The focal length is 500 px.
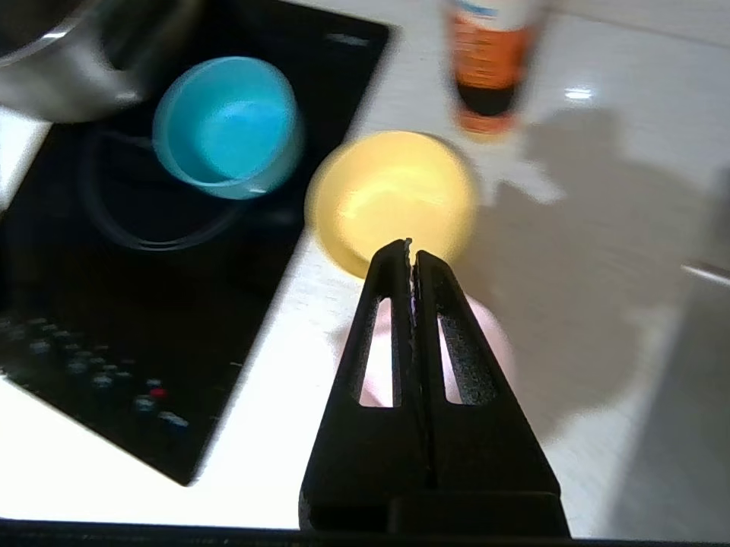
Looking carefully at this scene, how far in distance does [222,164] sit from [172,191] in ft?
0.20

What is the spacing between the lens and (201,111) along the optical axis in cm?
42.1

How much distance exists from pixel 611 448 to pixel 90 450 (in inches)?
16.26

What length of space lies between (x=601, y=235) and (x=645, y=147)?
75 mm

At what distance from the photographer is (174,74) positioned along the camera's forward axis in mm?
463

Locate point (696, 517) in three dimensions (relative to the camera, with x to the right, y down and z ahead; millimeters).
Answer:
(220, 162, 327)

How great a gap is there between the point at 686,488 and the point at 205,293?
386mm

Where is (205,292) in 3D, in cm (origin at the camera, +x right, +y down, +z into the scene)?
(-13.7, 1.6, 42.3)

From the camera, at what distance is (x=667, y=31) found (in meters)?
0.38

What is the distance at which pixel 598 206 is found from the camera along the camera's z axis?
372mm

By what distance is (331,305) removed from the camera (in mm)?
401

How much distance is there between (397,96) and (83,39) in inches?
9.57

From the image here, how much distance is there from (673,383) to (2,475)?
0.55m

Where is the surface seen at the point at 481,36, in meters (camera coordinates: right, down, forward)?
(0.073, -0.148, 0.310)

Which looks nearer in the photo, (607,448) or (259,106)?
(607,448)

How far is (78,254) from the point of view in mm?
452

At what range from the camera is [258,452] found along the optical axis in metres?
0.39

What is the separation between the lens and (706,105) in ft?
1.21

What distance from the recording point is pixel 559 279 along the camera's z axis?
36.9 centimetres
